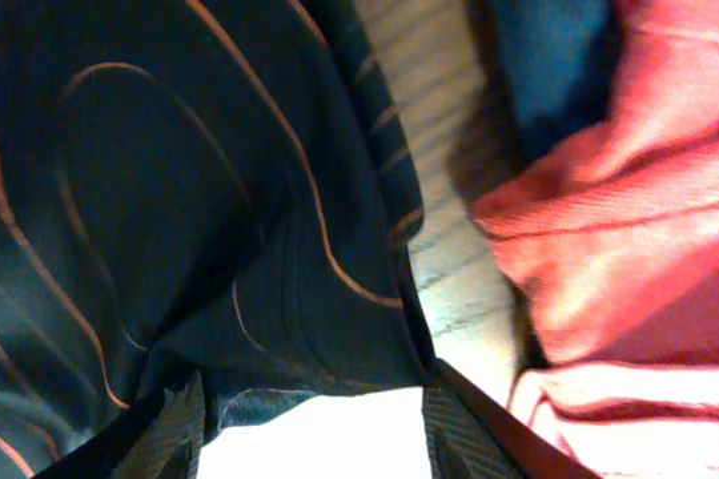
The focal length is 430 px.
| tool-frame move to the red cloth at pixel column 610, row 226 (inches; count right and down and forward as positive) | 2, -2, 0 |
